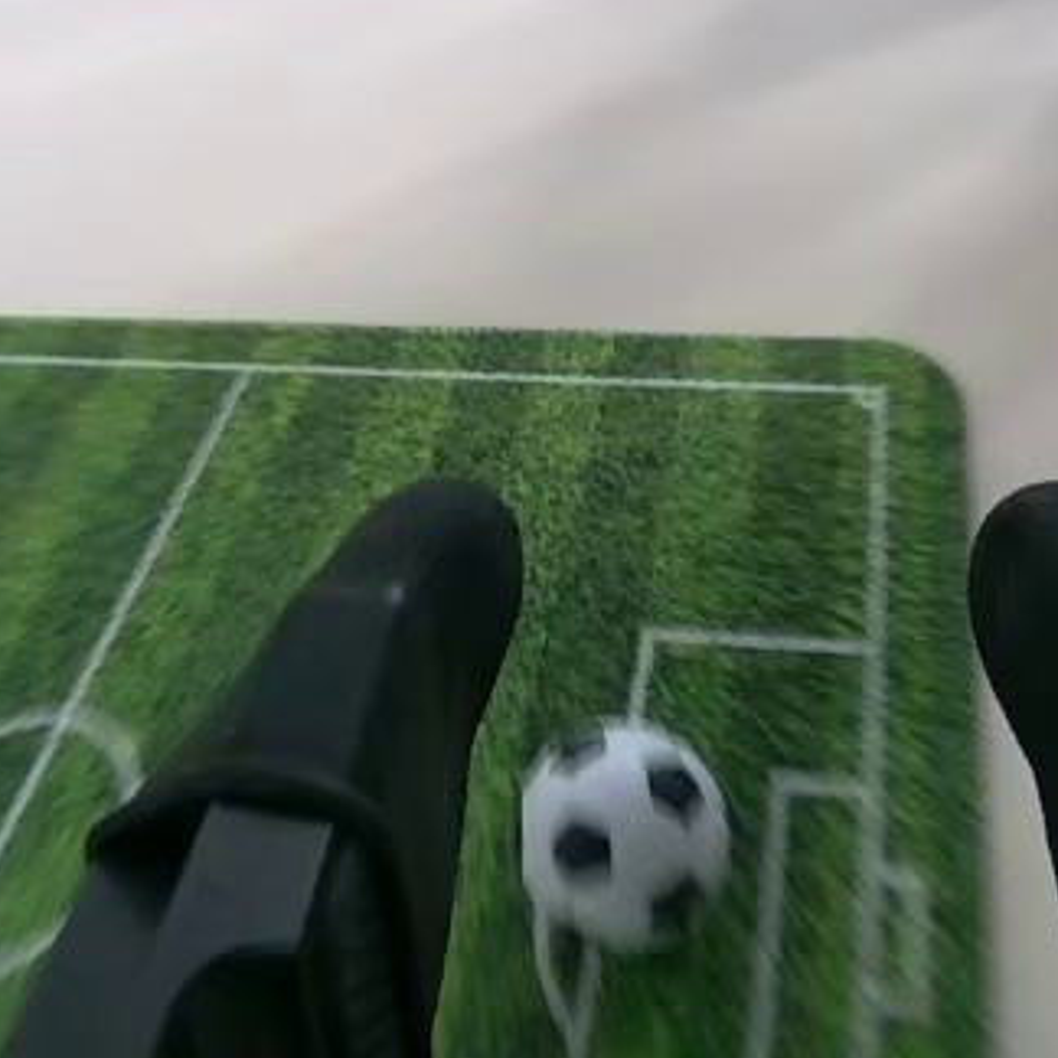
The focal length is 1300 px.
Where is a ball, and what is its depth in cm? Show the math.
Location: (628, 844)
Opposite edges: (623, 723), (623, 948)
Span in the image = 948 − 723 = 225 px
True span ≈ 2.4 cm
Depth = focal length × true span ÷ span in the image = 1300 × 2.4 ÷ 225 = 13.9 cm
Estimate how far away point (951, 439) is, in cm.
19.1
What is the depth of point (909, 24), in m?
0.288
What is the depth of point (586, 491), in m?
0.194
